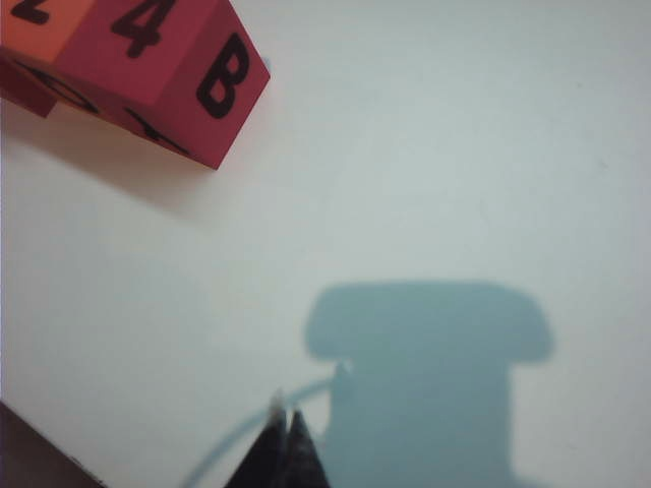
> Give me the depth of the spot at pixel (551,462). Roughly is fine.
144 mm
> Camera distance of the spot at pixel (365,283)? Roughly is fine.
173 mm
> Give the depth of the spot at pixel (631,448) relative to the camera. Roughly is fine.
141 mm
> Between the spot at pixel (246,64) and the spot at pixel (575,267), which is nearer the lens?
the spot at pixel (575,267)
